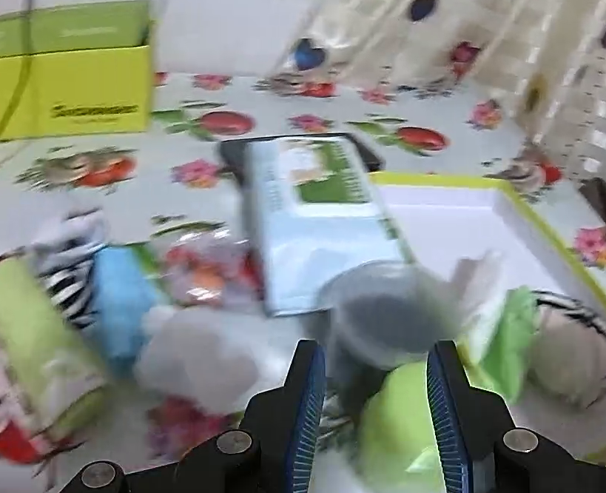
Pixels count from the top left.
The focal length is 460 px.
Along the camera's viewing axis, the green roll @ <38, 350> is 188 millimeters out.
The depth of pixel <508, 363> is 235 millimeters.
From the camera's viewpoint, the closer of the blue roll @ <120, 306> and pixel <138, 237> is the blue roll @ <120, 306>.
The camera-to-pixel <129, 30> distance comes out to 371 millimeters.
